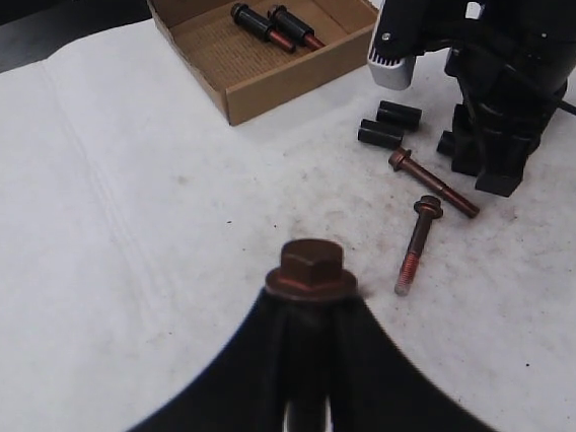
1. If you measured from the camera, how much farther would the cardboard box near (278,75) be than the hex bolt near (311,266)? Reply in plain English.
Estimated 288 mm.
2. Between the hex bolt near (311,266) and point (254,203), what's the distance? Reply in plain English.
273 mm
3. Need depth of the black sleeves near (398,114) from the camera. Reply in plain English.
The black sleeves near (398,114) sits about 393 mm away.
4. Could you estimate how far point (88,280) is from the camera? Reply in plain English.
Estimated at 347 mm.
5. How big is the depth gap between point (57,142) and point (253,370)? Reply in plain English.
328 mm behind.
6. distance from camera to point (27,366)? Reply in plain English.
Point (27,366) sits about 319 mm away.
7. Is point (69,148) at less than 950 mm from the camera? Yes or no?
Yes
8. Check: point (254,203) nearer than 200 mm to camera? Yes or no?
No
